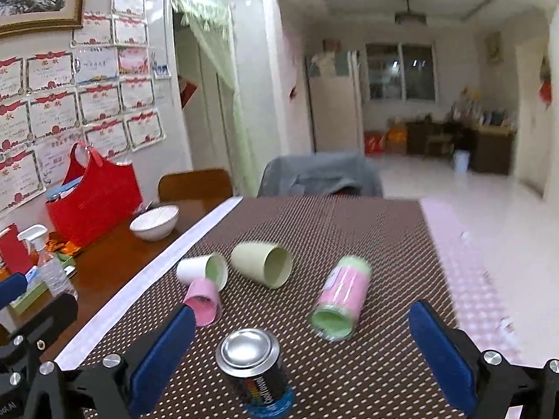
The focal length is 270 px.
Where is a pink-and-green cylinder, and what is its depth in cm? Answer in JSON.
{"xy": [341, 299], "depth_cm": 35.0}
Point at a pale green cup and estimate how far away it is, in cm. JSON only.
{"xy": [263, 263], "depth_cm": 45.1}
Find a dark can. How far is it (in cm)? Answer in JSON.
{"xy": [257, 372], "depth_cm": 21.6}
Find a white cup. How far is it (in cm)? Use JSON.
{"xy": [203, 269], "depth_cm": 45.9}
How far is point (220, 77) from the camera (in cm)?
214.4
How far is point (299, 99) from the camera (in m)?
3.03
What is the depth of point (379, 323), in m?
0.38
